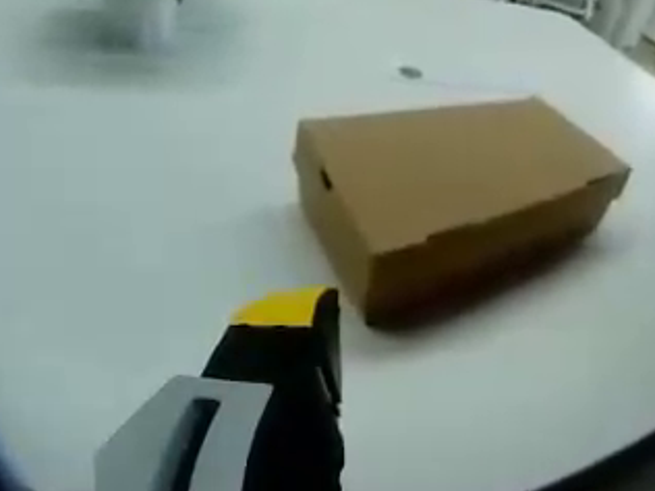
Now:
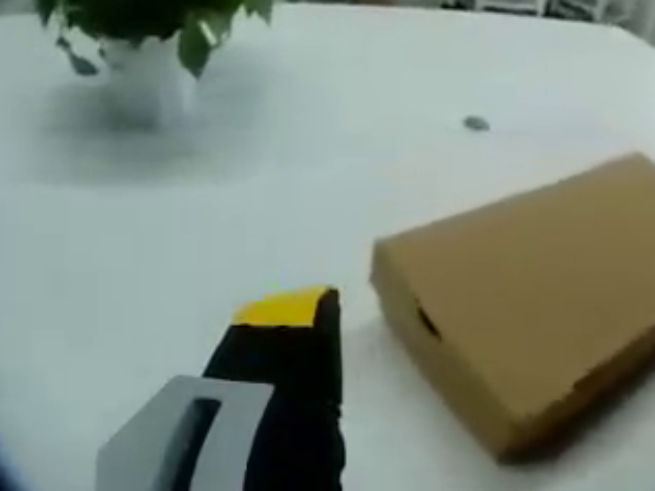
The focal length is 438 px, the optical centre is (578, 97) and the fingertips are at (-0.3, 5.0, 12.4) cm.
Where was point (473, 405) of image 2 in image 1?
[349, 259]
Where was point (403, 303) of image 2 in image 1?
[311, 168]
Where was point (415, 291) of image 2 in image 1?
[322, 156]
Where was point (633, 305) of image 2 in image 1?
[497, 196]
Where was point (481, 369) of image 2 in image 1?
[358, 214]
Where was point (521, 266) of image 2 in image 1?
[410, 152]
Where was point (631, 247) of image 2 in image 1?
[509, 157]
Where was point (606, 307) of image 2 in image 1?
[475, 191]
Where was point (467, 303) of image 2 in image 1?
[360, 169]
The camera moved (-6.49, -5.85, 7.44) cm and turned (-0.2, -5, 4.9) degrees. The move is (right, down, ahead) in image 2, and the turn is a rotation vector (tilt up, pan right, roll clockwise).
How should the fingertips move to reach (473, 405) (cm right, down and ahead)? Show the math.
Match in image 1: (349, 259)
Lens distortion: too large to triangulate
Estimated depth ~ 20.6 cm
Right of the camera ~ -6.2 cm
Down from the camera ~ 18.1 cm
Offset = (right, down, depth) - fingertips = (-6.2, 18.1, 20.6) - (-0.3, 5.0, 12.4) = (-5.9, 13.1, 8.2) cm
Between the fingers? no
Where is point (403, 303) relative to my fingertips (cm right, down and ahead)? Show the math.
Match in image 1: (311, 168)
Lens distortion: too large to triangulate
Estimated depth ~ 24.6 cm
Right of the camera ~ -11.4 cm
Down from the camera ~ 13.4 cm
Offset = (right, down, depth) - fingertips = (-11.4, 13.4, 24.6) - (-0.3, 5.0, 12.4) = (-11.1, 8.4, 12.2) cm
Between the fingers? no
